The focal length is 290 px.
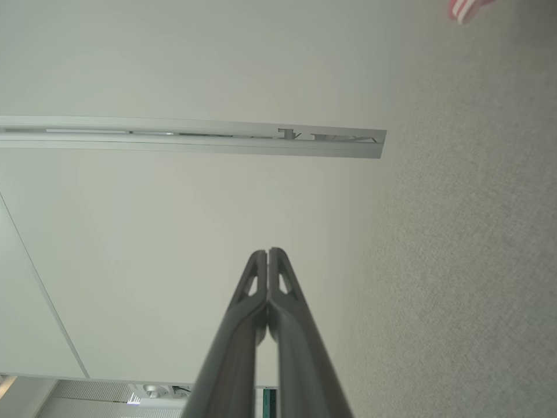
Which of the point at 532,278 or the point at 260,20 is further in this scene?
the point at 260,20

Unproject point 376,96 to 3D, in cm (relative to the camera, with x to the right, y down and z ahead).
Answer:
(22.5, -26.0, 69.1)

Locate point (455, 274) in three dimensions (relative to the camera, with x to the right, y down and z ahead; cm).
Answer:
(13.5, 5.0, 21.9)

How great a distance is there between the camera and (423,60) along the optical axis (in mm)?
294

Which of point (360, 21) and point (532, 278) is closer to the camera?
point (532, 278)

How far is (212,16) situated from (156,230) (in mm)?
560

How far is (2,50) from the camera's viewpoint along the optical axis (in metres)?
0.65

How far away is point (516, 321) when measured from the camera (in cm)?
16.2

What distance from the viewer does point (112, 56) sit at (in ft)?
2.16

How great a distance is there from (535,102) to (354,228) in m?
0.68

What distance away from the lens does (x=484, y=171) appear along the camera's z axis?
19.8 cm

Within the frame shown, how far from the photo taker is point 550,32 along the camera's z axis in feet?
0.50

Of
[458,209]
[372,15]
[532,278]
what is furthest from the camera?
[372,15]

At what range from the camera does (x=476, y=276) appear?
19.7 centimetres

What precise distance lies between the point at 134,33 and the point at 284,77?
0.34 meters

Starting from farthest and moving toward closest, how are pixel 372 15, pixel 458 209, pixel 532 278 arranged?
pixel 372 15 > pixel 458 209 > pixel 532 278

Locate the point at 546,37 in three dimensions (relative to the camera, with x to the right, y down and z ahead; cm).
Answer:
(14.1, -9.0, 15.5)

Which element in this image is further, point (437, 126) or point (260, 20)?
point (260, 20)

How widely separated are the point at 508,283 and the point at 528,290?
1.4 cm

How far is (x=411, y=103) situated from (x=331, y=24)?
0.42 m

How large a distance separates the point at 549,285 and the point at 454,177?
107 millimetres

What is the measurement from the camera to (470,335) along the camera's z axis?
19.7 cm

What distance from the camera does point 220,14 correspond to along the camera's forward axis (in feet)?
2.06
